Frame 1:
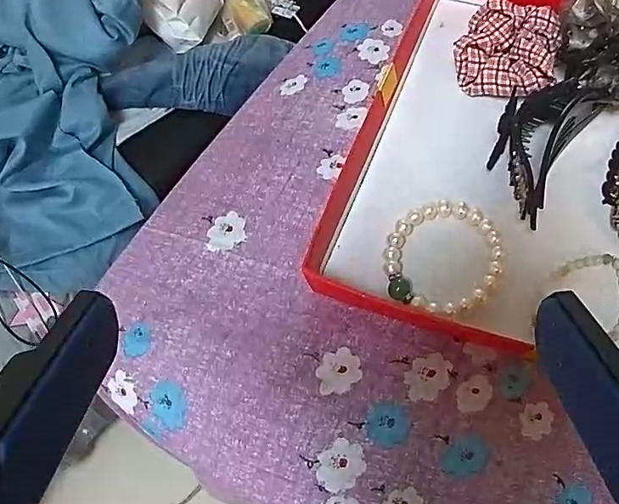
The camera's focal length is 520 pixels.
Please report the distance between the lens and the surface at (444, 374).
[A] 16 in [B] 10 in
B
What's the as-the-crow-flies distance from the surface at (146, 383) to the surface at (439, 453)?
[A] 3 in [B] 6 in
B
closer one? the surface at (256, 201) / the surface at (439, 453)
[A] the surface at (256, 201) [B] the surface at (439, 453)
B
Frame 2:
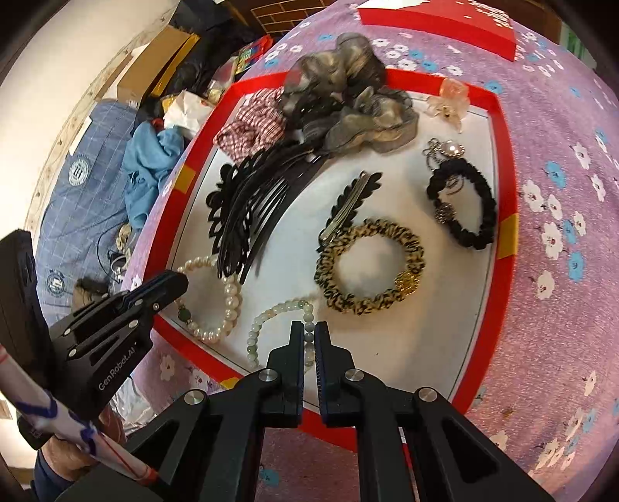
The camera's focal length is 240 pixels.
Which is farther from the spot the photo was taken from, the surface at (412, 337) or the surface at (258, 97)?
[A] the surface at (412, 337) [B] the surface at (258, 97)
B
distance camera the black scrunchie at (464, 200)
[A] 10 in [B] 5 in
B
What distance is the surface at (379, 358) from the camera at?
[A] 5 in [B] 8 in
A
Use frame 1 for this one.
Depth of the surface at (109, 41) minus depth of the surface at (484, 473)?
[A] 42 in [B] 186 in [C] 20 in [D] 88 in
C
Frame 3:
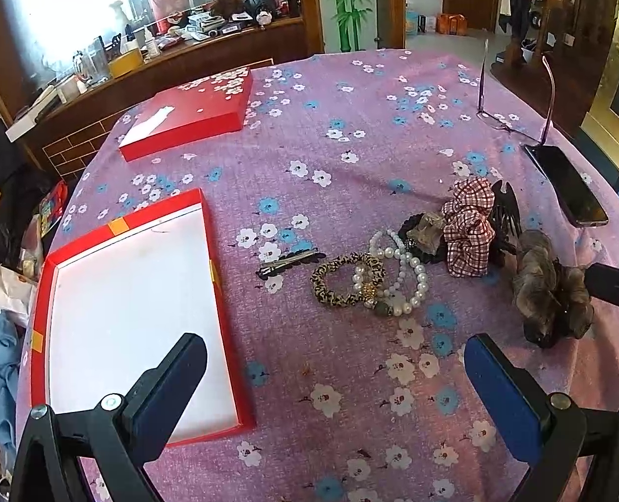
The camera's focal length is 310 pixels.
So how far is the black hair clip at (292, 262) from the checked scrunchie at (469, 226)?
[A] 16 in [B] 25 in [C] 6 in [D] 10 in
C
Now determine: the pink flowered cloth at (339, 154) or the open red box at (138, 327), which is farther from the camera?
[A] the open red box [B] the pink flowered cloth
B
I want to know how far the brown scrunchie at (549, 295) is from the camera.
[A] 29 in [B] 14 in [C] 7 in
C
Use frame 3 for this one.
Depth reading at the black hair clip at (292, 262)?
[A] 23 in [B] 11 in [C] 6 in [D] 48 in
B
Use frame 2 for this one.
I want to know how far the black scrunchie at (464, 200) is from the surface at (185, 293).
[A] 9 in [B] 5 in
A
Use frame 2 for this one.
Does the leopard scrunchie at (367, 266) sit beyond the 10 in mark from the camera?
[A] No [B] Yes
A
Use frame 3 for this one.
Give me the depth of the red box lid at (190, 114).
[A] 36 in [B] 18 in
B
